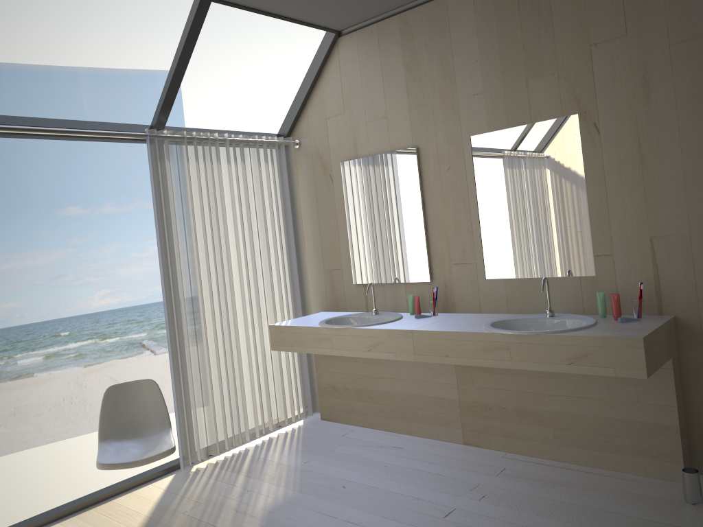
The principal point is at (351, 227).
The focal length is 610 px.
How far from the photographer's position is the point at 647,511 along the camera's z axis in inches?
104

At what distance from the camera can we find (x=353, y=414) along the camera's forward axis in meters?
4.24

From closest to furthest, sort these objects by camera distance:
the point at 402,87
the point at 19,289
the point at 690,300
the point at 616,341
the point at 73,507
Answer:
the point at 616,341 < the point at 690,300 < the point at 73,507 < the point at 402,87 < the point at 19,289

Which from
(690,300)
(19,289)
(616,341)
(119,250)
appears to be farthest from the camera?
(119,250)

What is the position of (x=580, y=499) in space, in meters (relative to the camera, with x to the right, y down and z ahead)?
(1.07, 1.27, 2.83)

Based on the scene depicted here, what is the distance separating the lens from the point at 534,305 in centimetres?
345

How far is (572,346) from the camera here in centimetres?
278

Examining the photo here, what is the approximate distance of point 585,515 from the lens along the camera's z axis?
2674 millimetres

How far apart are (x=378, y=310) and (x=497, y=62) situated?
5.91ft

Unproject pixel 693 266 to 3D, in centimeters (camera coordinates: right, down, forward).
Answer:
(164, 19, 291)

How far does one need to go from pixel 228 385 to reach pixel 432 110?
2198 millimetres

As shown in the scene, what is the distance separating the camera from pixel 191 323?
380cm

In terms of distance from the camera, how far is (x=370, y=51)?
13.5ft

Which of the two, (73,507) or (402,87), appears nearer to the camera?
(73,507)

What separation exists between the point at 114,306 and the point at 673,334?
40.7ft

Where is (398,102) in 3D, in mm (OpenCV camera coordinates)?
(308, -815, 3976)

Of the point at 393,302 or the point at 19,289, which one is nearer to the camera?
the point at 393,302

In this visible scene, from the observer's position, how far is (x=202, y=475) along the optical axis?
3629mm

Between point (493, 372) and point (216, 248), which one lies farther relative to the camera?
point (216, 248)

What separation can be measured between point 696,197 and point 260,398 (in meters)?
2.89

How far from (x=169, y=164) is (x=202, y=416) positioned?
159cm

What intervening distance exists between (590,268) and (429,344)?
37.2 inches

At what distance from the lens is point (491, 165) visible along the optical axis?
3.57 m
